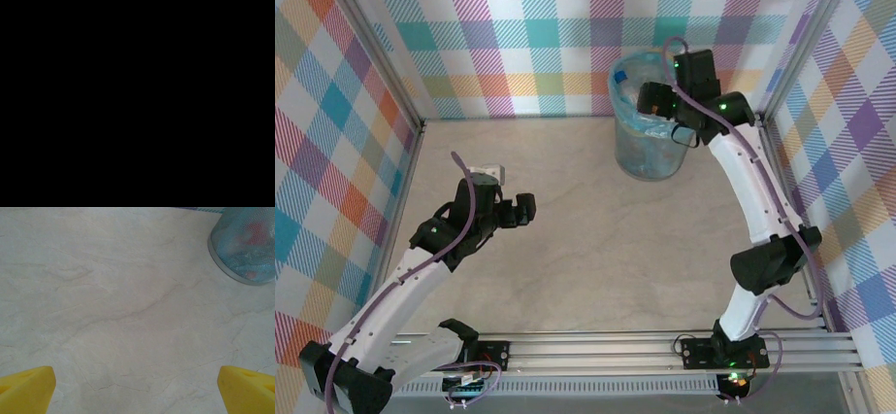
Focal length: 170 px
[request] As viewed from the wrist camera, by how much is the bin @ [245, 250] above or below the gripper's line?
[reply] 3.2 cm up
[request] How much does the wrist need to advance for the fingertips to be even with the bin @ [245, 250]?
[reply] 30.6 cm
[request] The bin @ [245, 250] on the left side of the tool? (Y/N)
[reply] N
